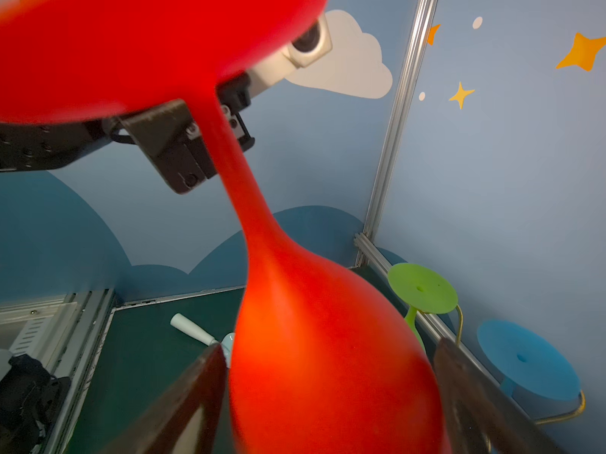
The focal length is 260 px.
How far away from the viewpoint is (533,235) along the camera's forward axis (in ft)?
1.368

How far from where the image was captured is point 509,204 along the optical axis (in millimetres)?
450

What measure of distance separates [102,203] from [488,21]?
89.1 centimetres

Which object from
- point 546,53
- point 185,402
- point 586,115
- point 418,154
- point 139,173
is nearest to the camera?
point 185,402

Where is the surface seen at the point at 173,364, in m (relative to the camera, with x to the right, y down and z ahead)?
(-0.256, 0.256, 0.556)

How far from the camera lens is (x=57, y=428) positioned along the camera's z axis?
0.455m

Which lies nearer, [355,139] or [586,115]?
[586,115]

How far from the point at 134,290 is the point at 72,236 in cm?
18.8

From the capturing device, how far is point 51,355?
21.77 inches

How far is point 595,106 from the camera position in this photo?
325mm

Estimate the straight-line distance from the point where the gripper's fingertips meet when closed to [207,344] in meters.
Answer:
0.569

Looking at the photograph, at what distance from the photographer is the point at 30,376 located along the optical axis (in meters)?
0.390

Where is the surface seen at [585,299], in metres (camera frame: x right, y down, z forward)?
(0.436, 0.105, 0.362)

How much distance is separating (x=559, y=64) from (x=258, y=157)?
0.606m

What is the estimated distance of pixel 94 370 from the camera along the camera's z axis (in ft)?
1.761

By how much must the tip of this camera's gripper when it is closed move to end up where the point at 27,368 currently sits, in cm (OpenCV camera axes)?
(-37.0, 13.1, 29.0)

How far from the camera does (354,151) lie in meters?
0.726

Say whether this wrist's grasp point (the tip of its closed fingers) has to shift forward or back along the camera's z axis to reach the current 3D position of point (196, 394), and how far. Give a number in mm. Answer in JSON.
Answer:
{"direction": "back", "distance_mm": 17}

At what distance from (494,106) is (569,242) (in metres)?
0.265

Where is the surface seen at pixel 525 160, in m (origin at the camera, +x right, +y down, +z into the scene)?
(0.401, -0.111, 0.417)

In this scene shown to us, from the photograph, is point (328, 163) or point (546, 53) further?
point (328, 163)

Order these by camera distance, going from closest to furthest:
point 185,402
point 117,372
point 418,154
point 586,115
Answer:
point 185,402 < point 586,115 < point 117,372 < point 418,154

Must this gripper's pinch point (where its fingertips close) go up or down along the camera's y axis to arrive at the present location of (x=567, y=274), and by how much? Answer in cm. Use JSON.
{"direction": "down", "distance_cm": 2.8}

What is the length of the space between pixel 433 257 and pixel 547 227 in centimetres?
25.7

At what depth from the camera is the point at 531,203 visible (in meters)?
0.415

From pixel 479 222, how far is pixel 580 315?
205mm

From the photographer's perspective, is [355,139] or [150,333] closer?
[150,333]
